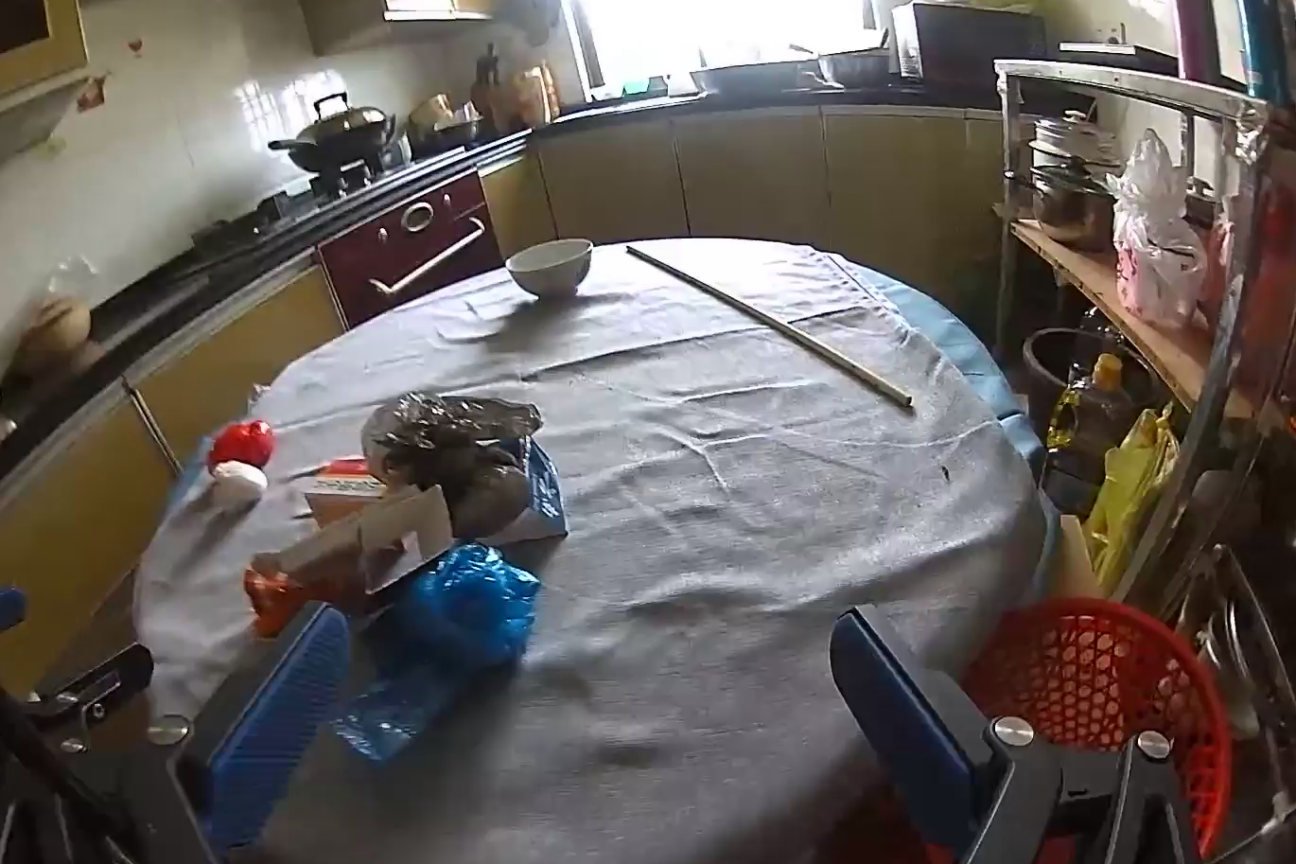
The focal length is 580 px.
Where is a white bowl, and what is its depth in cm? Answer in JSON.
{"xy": [556, 266], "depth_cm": 69.6}
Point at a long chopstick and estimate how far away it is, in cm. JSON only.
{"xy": [883, 386], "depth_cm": 43.0}
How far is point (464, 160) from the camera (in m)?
1.295
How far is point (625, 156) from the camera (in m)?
1.569
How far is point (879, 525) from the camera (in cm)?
31.8
